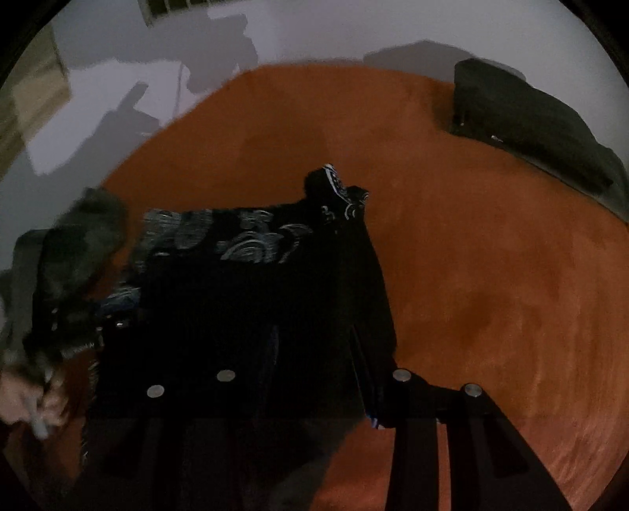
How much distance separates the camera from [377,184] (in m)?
0.259

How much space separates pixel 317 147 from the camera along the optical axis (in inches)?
12.55

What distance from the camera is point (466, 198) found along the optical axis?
0.230 m

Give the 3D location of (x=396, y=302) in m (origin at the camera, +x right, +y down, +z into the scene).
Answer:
(0.065, 0.031, 0.183)

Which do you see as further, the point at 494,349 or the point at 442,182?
the point at 442,182

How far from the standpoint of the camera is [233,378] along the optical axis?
0.073 meters

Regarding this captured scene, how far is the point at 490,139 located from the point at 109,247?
62.7 centimetres

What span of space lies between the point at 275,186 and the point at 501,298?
10.72 inches

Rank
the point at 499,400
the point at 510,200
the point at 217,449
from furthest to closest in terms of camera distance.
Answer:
the point at 510,200, the point at 499,400, the point at 217,449

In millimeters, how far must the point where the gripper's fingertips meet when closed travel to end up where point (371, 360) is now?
47

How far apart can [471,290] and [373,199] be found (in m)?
0.137

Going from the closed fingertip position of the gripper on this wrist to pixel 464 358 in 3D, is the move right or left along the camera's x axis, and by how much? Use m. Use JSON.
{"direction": "right", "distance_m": 0.112}

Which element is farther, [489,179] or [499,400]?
[489,179]

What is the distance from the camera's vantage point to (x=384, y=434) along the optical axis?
13.1cm

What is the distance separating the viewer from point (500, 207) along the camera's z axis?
21.5cm

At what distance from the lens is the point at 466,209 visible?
8.71 inches

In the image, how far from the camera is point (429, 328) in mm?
167

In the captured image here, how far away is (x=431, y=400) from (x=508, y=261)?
0.197m

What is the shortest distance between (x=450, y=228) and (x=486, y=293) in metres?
0.074

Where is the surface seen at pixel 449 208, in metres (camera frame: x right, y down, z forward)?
(0.144, -0.059, 0.226)

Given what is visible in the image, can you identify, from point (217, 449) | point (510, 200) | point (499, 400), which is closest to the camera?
point (217, 449)

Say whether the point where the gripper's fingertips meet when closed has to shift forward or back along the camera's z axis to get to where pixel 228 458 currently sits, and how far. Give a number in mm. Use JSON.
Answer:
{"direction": "back", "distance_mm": 86}

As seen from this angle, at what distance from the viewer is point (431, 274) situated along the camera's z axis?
19.0 cm

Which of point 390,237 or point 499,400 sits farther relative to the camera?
point 390,237

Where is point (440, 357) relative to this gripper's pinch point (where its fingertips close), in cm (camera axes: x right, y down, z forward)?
(9.2, 3.3, 2.3)

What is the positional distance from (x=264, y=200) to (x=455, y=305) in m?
0.227

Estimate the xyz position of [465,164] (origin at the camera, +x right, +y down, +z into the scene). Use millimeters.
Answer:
(203, -133, 260)
